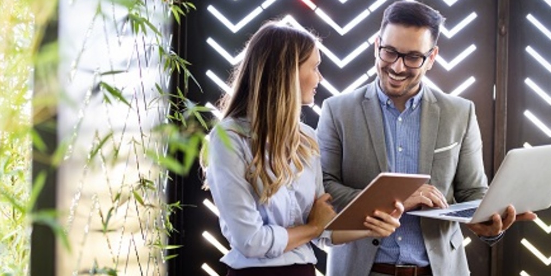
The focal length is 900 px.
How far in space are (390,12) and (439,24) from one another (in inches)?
7.3

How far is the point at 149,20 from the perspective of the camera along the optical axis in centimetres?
275

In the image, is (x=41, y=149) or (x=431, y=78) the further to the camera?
(x=431, y=78)

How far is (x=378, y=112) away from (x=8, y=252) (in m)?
1.46

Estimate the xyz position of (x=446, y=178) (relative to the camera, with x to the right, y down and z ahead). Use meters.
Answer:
(0.54, 0.13, 2.86)

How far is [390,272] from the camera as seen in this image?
9.05 ft

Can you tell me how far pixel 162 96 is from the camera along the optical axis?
10.5ft

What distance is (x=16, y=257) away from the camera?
5.59ft

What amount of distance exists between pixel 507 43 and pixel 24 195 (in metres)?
2.78

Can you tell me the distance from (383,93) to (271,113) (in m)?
0.67

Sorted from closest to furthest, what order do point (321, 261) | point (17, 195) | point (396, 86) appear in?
point (17, 195), point (396, 86), point (321, 261)

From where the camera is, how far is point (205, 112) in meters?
3.99

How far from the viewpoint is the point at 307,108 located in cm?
402

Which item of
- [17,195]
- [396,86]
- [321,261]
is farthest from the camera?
[321,261]

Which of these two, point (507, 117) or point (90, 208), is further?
point (507, 117)

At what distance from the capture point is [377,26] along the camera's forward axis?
4.03 meters

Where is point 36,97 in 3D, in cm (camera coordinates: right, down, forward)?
(-39, -7, 148)

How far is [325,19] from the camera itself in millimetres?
4020

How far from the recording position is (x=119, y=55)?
222 centimetres

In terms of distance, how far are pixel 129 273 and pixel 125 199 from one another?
0.95 ft

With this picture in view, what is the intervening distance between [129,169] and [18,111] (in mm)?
980

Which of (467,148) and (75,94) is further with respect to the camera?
(467,148)

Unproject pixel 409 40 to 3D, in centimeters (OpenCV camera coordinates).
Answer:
(42, -31, 285)
